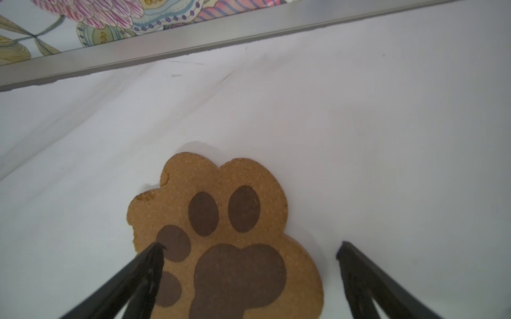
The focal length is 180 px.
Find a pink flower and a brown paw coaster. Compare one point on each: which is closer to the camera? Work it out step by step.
Pink flower: at (94, 12), depth ≈ 15.1 cm
Brown paw coaster: at (238, 270), depth ≈ 10.4 cm
Depths: 10.4 < 15.1
Closer to the camera: brown paw coaster
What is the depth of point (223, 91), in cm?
12.2
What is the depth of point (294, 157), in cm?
10.9
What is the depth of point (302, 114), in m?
0.11
